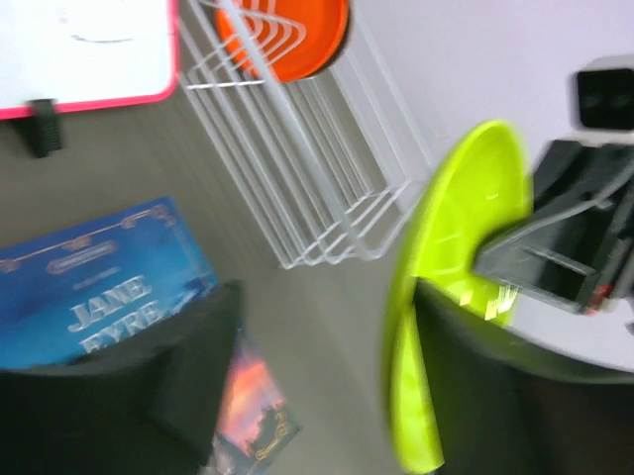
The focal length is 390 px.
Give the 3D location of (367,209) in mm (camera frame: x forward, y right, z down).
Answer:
(609, 70, -45)

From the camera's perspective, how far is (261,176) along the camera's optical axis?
428mm

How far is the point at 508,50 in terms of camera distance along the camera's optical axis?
0.621 m

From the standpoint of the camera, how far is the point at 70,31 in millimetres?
238

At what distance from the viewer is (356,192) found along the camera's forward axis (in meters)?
0.607

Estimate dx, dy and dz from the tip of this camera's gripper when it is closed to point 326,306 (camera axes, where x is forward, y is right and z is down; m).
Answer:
(0.297, 0.004, 0.059)

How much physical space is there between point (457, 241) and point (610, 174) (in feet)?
0.351

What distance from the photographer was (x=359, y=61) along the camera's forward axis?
2.401 ft

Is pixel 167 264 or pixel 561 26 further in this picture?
pixel 561 26

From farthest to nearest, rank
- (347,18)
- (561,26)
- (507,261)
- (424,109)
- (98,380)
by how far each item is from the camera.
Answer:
(424,109) → (561,26) → (347,18) → (507,261) → (98,380)

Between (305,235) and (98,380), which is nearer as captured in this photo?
(98,380)

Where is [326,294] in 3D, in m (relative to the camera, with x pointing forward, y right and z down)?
(0.453, 0.005, 0.066)

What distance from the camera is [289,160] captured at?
0.477 m

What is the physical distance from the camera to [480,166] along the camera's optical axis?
6.79 inches

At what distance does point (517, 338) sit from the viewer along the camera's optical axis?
8.7 cm

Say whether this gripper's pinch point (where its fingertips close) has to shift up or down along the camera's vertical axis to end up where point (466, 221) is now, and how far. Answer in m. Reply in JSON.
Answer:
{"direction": "up", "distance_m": 0.027}

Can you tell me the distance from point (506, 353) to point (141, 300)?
23.0 cm

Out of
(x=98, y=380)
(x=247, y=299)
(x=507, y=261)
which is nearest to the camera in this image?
(x=98, y=380)

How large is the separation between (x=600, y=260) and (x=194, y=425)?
0.228 metres

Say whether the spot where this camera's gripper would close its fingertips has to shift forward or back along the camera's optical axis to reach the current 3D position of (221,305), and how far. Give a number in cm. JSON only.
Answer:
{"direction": "back", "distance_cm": 3.1}

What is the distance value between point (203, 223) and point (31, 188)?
129 millimetres

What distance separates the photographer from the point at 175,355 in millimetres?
84

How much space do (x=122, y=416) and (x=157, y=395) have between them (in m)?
0.012

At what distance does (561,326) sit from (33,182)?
2.702 ft

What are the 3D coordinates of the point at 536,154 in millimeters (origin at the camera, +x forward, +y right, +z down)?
(649, 362, -141)

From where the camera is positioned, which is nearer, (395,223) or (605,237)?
(605,237)

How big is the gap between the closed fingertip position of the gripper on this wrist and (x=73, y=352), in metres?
0.155
